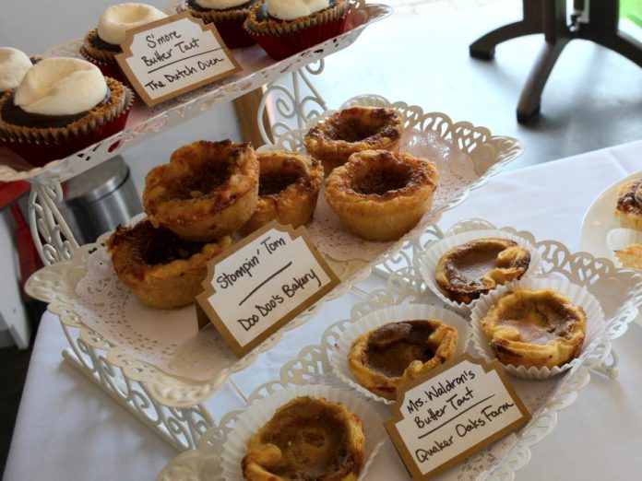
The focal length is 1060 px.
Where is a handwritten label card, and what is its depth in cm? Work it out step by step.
Position in the image: (263, 284)
Endpoints: (213, 322), (315, 247)
Size in pixels = sqrt((315 - 213)^2 + (322 - 247)^2) = 127 px
Physical size ≈ 7.9 cm
Distance from the camera = focal length * physical size / size in pixels = 1060 * 7.9 / 127 = 65.9 cm
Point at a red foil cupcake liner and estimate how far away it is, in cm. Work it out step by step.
Position in the image: (299, 38)
Endpoints: (262, 47), (345, 26)
Size in pixels = sqrt((345 - 262)^2 + (47 - 26)^2) = 86 px
Physical size ≈ 6.6 cm
Distance from the camera = focal length * physical size / size in pixels = 1060 * 6.6 / 86 = 81.3 cm
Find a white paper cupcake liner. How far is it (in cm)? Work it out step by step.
Position in the image: (386, 319)
Endpoints: (330, 363), (450, 311)
Size in pixels = sqrt((450 - 330)^2 + (363 - 311)^2) = 131 px
Physical size ≈ 9.7 cm
Distance from the camera = focal length * physical size / size in pixels = 1060 * 9.7 / 131 = 78.5 cm
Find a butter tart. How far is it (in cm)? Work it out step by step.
Position in the image: (161, 263)
Endpoints: (108, 251), (207, 273)
Size in pixels = sqrt((207 - 108)^2 + (273 - 251)^2) = 101 px
Physical size ≈ 6.7 cm
Distance from the camera = focal length * physical size / size in pixels = 1060 * 6.7 / 101 = 70.3 cm
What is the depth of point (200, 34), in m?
0.79
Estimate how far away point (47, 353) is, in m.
0.94
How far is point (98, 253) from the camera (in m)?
0.73
